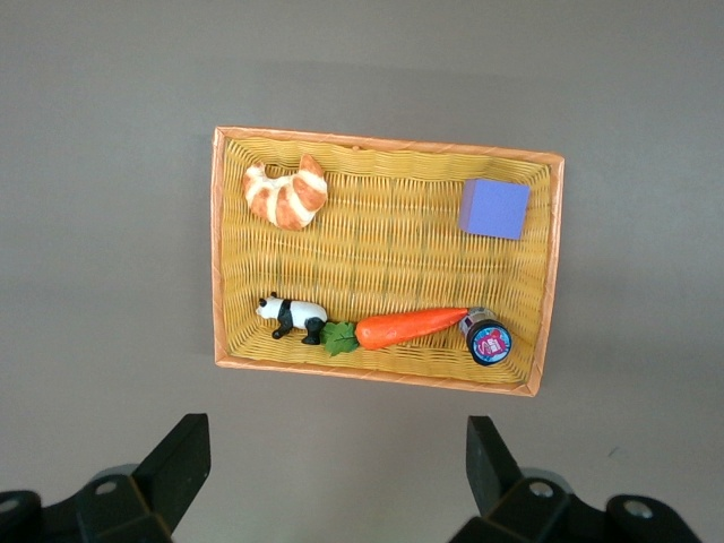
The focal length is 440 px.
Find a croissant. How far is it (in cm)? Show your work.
Pixel: (287, 200)
Endpoints: (247, 200), (325, 188)
Size in the image = sqrt((325 - 247)**2 + (200 - 188)**2) = 79 px
True size ~ 9.6 cm
Depth = focal length * true size / size in the image = 440 * 9.6 / 79 = 53.5 cm
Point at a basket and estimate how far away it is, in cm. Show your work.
Pixel: (386, 249)
Endpoints: (211, 245), (555, 275)
Size in the image = sqrt((555 - 211)**2 + (275 - 245)**2) = 345 px
True size ~ 40.1 cm
Depth = focal length * true size / size in the image = 440 * 40.1 / 345 = 51.1 cm
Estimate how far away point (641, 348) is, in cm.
57.1
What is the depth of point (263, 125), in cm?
55.0
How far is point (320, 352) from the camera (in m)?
0.553
